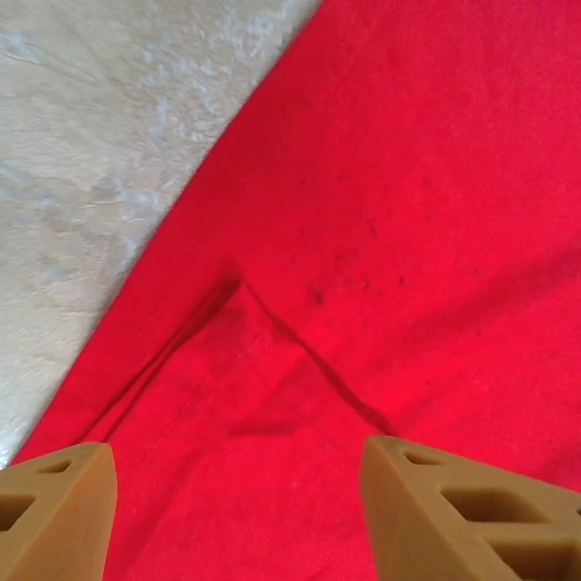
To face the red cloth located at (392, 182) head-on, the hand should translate 2.3 inches to the right and 1.2 inches up.
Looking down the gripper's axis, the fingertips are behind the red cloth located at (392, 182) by 4.0 inches.
